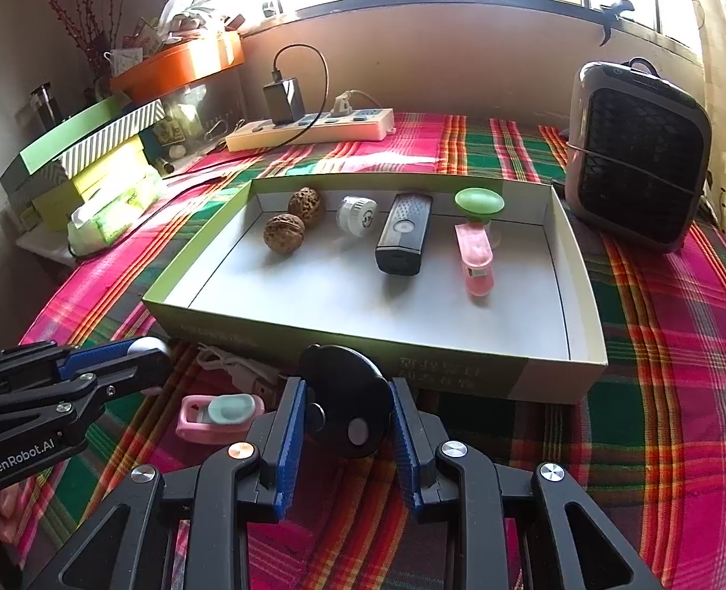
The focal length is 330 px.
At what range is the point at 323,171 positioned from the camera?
32.9 cm

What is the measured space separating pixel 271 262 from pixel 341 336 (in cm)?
11.9

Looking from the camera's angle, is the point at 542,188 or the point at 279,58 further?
the point at 279,58

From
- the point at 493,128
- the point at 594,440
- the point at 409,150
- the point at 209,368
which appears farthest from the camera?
the point at 493,128

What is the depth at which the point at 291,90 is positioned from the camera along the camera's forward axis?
39.8 centimetres

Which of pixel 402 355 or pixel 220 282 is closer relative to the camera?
pixel 402 355

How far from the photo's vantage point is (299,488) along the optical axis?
12.0 cm

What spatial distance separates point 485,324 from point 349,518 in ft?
0.379

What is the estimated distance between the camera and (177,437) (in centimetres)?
14.0

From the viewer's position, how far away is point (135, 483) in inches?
2.16

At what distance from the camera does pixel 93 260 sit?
0.295m

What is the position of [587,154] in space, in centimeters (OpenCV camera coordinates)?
(16.1, -10.0, 17.9)

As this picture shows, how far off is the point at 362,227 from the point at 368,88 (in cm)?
43.7

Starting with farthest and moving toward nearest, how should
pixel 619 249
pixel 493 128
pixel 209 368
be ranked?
pixel 493 128, pixel 619 249, pixel 209 368

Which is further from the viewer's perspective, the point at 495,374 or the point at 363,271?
the point at 363,271

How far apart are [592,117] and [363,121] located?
11.01 inches

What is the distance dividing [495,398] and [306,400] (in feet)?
0.280

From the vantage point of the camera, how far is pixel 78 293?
254 millimetres

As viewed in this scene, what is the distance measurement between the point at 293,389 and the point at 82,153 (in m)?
0.453

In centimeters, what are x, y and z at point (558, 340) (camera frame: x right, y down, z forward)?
(10.4, 2.3, 15.1)

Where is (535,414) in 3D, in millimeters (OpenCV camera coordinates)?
(79, 53, 127)

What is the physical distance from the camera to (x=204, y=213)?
12.08 inches

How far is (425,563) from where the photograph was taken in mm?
92
